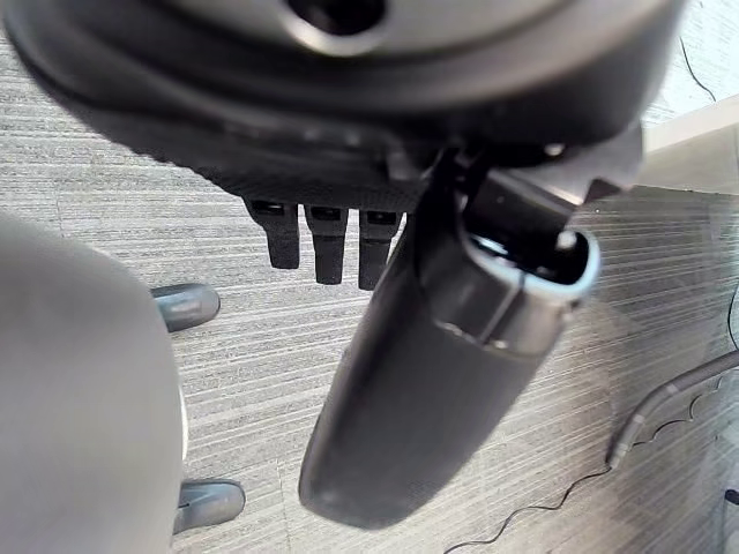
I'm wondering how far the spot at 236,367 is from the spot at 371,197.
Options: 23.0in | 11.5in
23.0in
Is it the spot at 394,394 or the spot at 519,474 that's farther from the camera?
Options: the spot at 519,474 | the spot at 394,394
the spot at 519,474
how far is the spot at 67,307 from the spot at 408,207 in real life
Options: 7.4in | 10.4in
7.4in
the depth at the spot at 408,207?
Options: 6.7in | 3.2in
3.2in
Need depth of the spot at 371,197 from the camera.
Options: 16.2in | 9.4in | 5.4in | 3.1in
3.1in
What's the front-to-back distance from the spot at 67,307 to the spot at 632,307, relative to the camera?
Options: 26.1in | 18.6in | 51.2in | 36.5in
36.5in
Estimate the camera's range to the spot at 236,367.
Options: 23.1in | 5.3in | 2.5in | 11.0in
23.1in
